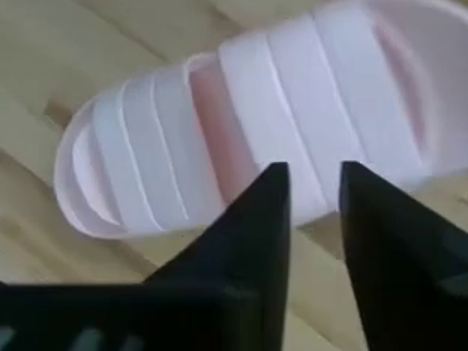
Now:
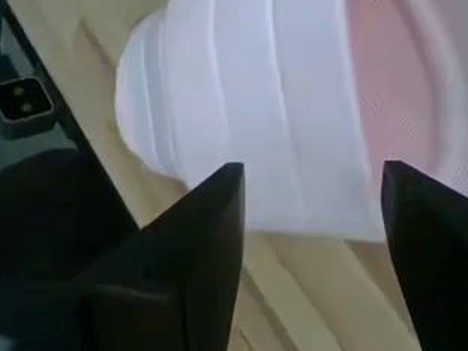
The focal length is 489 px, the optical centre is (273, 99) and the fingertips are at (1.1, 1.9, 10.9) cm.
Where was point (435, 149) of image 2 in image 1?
[418, 128]
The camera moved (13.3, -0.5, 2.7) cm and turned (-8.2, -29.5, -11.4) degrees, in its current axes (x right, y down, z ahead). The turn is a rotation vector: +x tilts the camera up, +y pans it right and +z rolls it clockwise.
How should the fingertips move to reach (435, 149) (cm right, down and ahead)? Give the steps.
Match in image 1: (418, 128)
Lens distortion: small
Without the rotation = (418, 128) rotated by (8.2, 29.5, 11.4) degrees = (771, 125)
Parallax in x = 771 − 435 = 336 px
Pixels from centre = 771 − 273 = 498 px
Depth = (focal length × move right − pixels from centre × move ahead) / parallax = (489 × 13.3 − 498 × 2.7) / 336 = (6503.7 − 1344.6) / 336 = 5159.1 / 336 = 15.4 cm
Right of the camera = (x − centre x) × depth / focal length = (435 − 273) × 15.4 / 489 = 5.1 cm
Down from the camera = (y − centre y) × depth / focal length = (149 − 99) × 15.4 / 489 = 1.6 cm
Offset = (right, down, depth) − fingertips = (5.1, 1.6, 15.4) − (1.1, 1.9, 10.9) = (4.0, -0.3, 4.5) cm
Is that point where the fingertips would close? no
